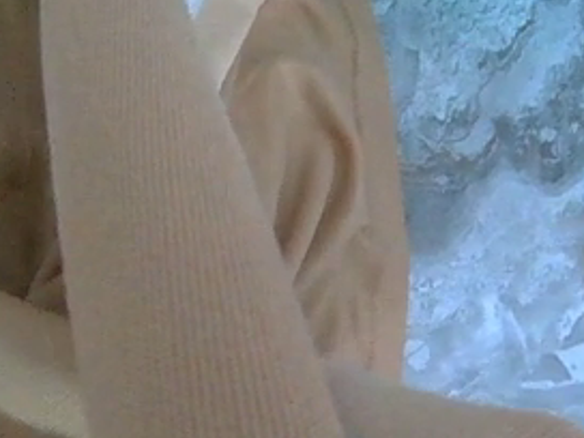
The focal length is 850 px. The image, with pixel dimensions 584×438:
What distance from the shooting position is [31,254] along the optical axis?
0.237 m

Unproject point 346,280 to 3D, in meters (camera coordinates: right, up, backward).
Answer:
(0.017, -0.019, -0.257)

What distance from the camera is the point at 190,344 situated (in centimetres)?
7.4

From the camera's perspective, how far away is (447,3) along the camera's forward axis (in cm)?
33.8

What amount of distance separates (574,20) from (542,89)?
0.153 feet

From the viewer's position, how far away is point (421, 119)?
1.055 ft

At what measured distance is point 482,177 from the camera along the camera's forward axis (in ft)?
1.116

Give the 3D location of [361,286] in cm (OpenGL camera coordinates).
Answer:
(2.2, -2.1, -26.1)

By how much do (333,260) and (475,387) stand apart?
0.106m

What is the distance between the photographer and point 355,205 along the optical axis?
0.879 ft

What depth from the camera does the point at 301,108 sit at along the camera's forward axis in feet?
0.877

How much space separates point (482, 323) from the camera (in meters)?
0.331

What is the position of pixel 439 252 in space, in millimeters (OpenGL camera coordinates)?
(56, -13, -320)

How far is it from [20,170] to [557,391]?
0.786 ft

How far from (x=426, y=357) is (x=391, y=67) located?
107 mm

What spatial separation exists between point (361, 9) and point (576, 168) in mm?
145

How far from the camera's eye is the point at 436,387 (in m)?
0.311
